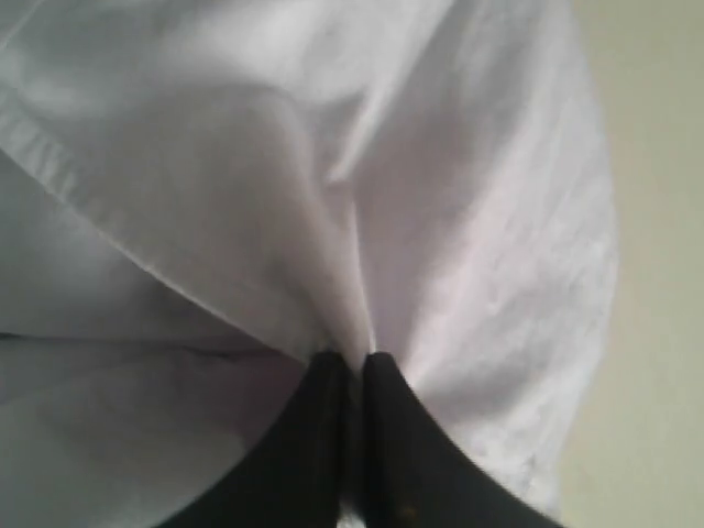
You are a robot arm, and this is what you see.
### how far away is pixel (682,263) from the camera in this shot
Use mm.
Somewhere near 296 mm.

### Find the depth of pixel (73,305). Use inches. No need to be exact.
Around 6 in.

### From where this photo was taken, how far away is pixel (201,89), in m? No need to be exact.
It's about 0.15 m away.

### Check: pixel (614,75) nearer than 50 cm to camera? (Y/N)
Y.

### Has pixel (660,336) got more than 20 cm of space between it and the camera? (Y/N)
Y.

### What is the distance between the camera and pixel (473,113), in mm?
203 mm or so.

